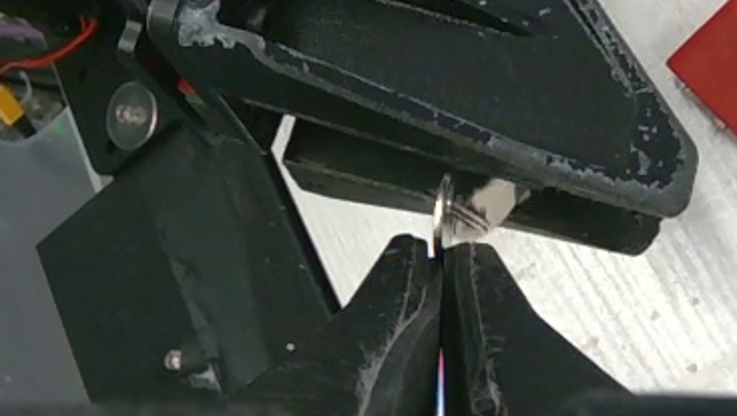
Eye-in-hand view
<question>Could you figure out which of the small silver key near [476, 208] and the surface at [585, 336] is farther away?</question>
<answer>The surface at [585, 336].</answer>
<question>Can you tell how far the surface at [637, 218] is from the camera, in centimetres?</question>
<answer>16.4 centimetres.</answer>
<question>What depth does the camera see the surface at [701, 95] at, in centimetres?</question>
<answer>25.1 centimetres.</answer>
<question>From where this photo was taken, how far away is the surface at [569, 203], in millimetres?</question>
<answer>168 millimetres.</answer>
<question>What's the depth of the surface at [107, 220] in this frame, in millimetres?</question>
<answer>408 millimetres.</answer>
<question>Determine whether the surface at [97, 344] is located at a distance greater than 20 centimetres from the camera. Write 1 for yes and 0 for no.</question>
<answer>1</answer>
